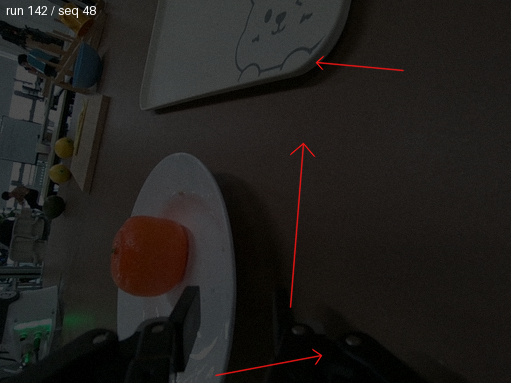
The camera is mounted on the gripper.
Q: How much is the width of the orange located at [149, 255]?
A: roughly 2.6 inches
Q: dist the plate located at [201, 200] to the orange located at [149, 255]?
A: roughly 2.5 inches
